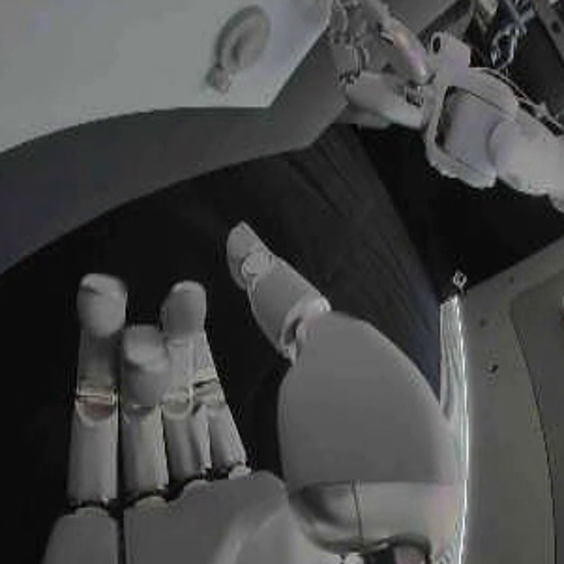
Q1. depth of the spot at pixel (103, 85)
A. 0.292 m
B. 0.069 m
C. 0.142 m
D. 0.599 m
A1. C.

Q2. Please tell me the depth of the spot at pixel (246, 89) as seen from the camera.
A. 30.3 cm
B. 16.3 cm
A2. A.

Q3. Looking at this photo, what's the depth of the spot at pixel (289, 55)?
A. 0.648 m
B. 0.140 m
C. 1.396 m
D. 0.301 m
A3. D.

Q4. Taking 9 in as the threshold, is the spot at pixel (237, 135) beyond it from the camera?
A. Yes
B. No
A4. A.

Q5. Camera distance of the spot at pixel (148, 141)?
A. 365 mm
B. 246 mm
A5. B.

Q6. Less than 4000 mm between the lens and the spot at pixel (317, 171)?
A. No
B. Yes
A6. B.

